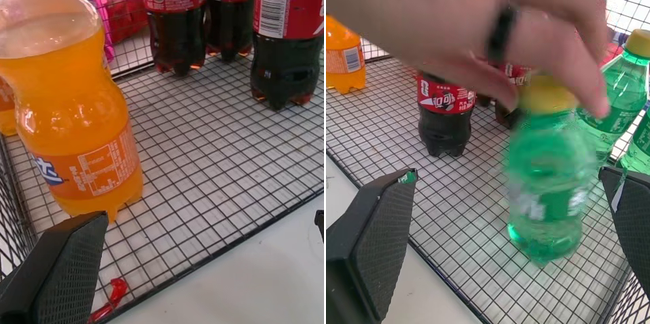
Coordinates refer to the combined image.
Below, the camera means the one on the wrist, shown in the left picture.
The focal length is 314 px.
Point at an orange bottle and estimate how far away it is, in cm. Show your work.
Position in the image: (70, 119)
Endpoints: (16, 127), (113, 81)
Apparent size = sqrt((113 - 16)^2 + (127 - 81)^2) = 107 px
Real size: about 5.9 cm
Depth = focal length * real size / apparent size = 314 * 5.9 / 107 = 17.3 cm
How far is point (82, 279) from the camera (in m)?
0.081
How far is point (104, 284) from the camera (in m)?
0.182
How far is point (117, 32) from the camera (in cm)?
38.0
